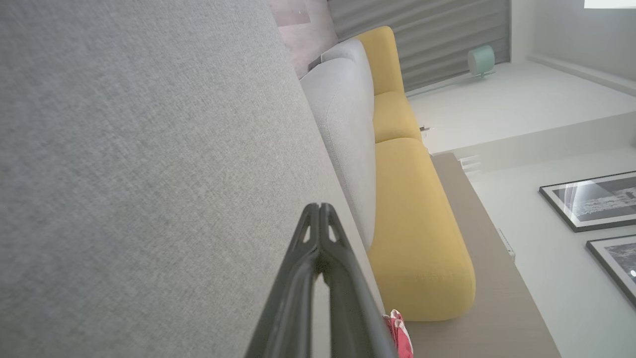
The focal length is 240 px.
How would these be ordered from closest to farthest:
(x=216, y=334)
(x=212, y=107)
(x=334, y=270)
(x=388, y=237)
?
(x=334, y=270) < (x=216, y=334) < (x=212, y=107) < (x=388, y=237)

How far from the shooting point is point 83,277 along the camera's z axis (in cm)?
9.7

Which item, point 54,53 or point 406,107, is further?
point 406,107

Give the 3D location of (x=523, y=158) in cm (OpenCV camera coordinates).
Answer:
(163.5, -24.4, 187.6)

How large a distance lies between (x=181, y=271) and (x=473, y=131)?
245.7 cm

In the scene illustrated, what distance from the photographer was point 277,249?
0.22 metres

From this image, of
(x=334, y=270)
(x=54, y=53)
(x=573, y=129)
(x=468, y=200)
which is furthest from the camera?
(x=573, y=129)

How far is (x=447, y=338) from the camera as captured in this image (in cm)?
90.6

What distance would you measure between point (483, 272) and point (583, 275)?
1.946 feet

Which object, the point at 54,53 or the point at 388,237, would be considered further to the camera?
the point at 388,237

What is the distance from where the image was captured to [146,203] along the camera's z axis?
124 mm

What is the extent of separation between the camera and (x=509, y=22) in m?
2.89

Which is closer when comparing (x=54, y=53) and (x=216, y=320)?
(x=54, y=53)

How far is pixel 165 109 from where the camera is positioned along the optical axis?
14.2 cm

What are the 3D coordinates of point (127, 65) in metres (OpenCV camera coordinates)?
(-0.101, -0.066, 0.125)

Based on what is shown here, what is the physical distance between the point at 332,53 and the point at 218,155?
71.88 inches

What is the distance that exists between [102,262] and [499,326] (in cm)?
119.9

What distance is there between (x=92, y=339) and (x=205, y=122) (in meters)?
0.13

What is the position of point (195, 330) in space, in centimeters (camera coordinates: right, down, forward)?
(-7.1, 8.2, 13.8)

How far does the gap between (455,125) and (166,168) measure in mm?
2628

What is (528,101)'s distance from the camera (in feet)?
7.07

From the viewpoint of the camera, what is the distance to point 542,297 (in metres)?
1.13

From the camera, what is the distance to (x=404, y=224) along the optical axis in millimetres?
1028
